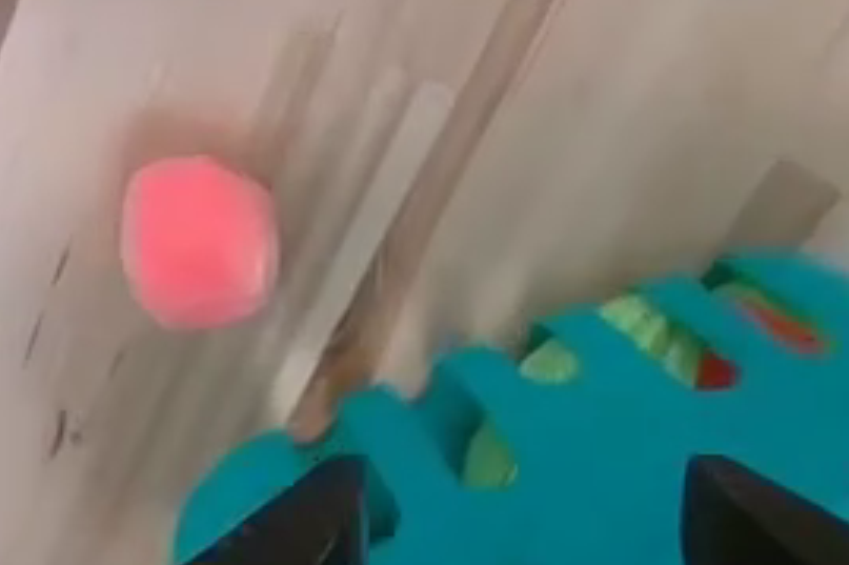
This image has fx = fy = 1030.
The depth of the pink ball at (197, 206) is 18.8 centimetres.
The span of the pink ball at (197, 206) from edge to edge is 2.9 centimetres.
